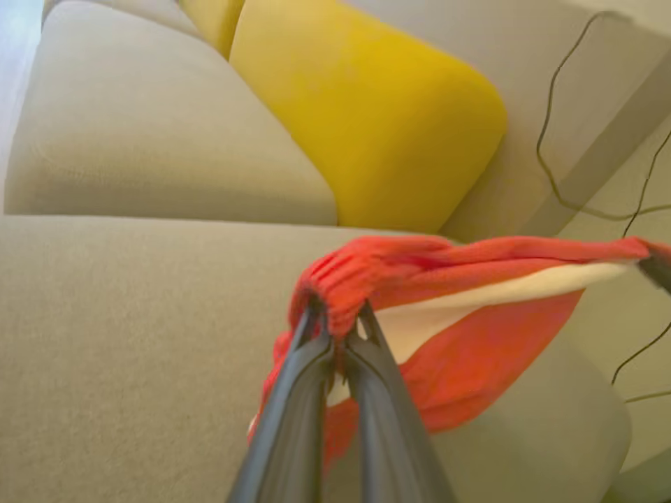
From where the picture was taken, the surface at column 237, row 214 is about 25.1 in away.
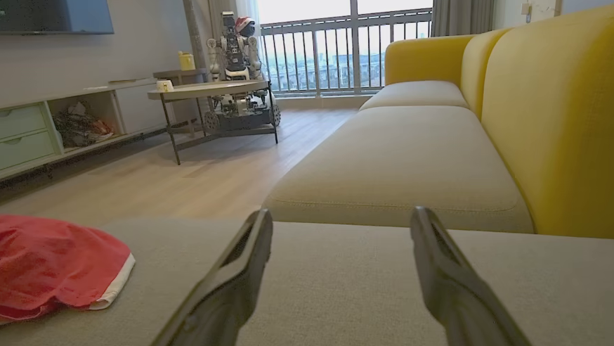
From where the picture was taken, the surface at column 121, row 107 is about 91.9 in away.
